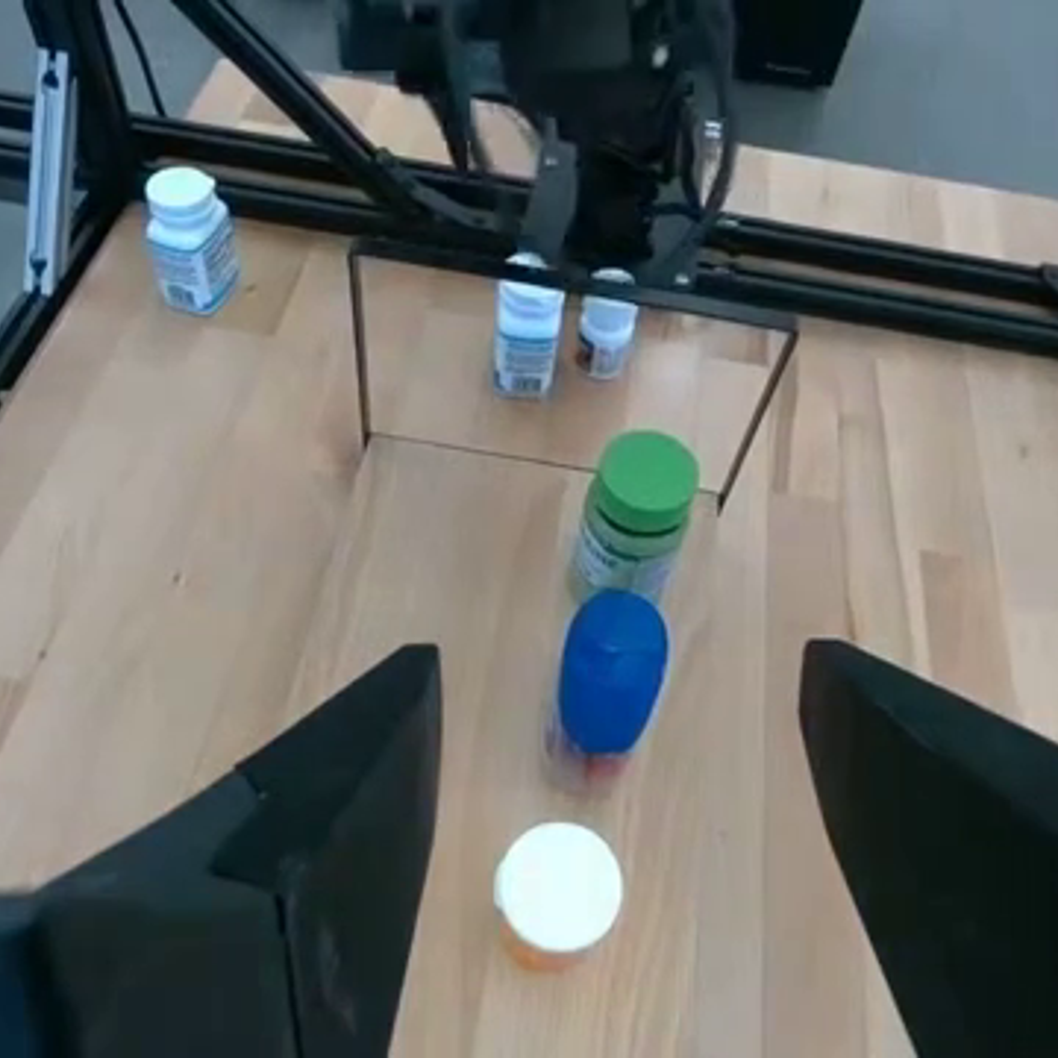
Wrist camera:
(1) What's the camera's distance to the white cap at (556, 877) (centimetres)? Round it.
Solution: 35 cm
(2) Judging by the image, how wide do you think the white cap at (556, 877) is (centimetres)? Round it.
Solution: 5 cm
